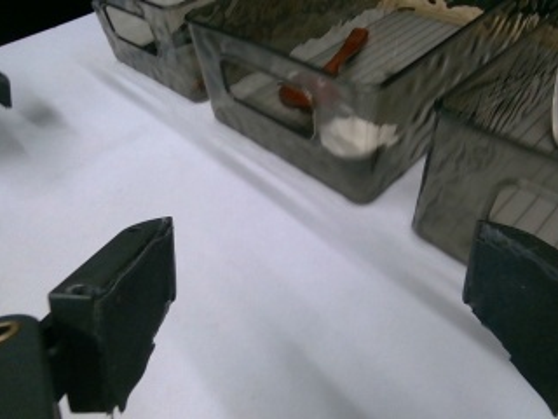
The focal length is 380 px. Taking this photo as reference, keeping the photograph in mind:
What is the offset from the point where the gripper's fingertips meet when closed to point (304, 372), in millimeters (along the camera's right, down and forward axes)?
(1, 63, 48)

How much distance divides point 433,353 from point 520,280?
0.097 metres

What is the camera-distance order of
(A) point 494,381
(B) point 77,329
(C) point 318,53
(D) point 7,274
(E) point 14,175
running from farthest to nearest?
(C) point 318,53 → (E) point 14,175 → (D) point 7,274 → (A) point 494,381 → (B) point 77,329

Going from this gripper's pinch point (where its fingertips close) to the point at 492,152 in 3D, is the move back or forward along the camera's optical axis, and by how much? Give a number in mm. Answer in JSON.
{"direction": "forward", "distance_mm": 25}

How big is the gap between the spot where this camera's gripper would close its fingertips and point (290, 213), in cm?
10.8

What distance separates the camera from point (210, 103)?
31.2cm

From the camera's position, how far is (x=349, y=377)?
15.6 cm

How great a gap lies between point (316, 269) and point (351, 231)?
0.031 m

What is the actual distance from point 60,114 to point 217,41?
189 millimetres

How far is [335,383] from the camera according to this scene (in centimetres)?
15.6

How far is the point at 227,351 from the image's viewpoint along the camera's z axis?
171 millimetres

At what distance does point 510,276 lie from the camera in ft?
0.256

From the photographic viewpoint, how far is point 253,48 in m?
0.204

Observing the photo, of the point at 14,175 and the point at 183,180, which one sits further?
the point at 14,175

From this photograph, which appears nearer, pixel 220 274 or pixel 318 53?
pixel 220 274

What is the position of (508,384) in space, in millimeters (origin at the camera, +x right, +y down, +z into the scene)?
(90, 69, 147)

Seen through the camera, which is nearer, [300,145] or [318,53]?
[300,145]

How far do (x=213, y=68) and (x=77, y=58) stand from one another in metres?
0.245

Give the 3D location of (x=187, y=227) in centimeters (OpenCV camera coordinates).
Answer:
(-5.4, 1.1, 22.3)

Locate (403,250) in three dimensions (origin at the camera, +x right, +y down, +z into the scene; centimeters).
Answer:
(6.4, 2.1, 19.5)

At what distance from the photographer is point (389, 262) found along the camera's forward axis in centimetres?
19.0

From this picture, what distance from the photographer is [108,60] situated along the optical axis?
0.396 m

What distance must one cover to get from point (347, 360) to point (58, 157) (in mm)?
256

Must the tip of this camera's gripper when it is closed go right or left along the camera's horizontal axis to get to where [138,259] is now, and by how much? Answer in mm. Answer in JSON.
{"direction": "left", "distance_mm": 37}

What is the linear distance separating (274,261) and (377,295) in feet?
0.180

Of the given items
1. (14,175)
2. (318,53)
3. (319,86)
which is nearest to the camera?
(319,86)

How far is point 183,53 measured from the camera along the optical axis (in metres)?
0.284
